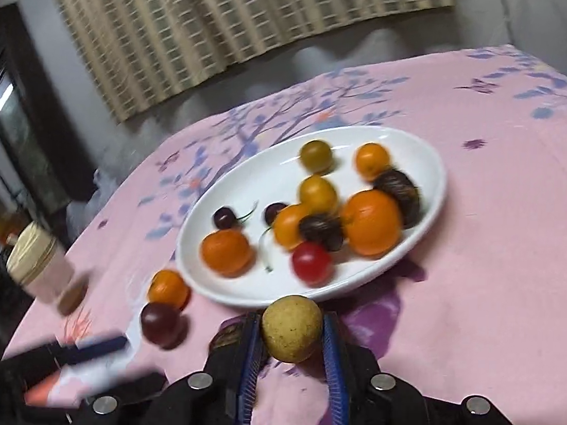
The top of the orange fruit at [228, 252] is 0.041 meters above the table.
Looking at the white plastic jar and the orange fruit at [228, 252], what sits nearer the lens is the orange fruit.
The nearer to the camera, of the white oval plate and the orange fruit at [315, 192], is the orange fruit.
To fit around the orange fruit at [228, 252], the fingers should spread 0.041 meters.
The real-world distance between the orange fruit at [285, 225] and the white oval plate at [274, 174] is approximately 0.143 meters.
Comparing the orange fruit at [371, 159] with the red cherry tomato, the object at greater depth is the orange fruit.
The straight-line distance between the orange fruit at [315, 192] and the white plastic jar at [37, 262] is 0.357 meters.
